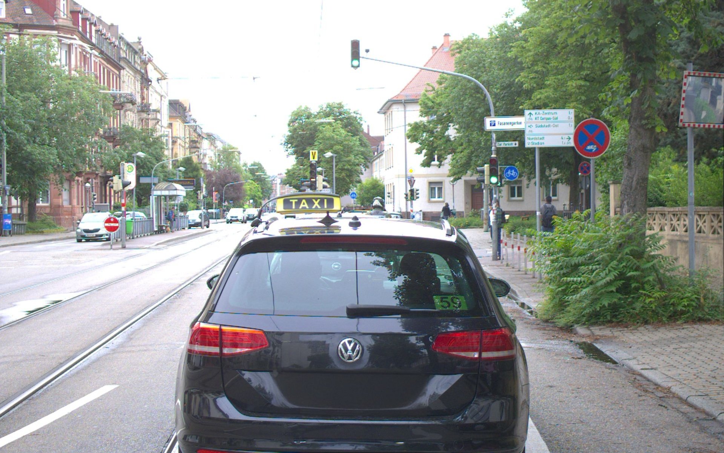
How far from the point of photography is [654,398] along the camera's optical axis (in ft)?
36.2

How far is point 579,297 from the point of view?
58.9 feet

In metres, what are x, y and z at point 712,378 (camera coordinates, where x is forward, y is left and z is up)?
(12.10, -3.31, -1.45)

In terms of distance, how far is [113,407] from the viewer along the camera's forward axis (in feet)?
32.4

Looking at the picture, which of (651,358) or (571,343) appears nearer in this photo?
(651,358)

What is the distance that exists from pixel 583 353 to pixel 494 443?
30.7 feet

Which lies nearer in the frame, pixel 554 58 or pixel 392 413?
pixel 392 413

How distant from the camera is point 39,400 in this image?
10492 mm

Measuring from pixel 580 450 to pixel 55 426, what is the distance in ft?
12.0

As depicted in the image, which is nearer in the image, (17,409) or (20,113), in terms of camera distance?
(17,409)

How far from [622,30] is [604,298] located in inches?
141

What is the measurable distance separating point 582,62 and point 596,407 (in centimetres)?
3575

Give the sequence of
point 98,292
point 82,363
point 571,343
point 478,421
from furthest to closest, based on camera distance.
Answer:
1. point 98,292
2. point 571,343
3. point 82,363
4. point 478,421

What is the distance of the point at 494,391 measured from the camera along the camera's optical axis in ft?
19.1

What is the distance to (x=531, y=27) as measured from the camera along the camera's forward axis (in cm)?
5658

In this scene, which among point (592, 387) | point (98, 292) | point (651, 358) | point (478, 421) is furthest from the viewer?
point (98, 292)

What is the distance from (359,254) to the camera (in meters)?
6.16

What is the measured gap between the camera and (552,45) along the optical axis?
46009 mm

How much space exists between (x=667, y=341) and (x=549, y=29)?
31.7 m

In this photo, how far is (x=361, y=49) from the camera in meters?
37.9

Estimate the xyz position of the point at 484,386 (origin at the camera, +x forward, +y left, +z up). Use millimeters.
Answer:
(5807, -563, -734)

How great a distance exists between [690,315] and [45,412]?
9.64 metres

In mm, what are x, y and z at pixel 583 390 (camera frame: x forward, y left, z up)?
(11456, -1985, -1479)
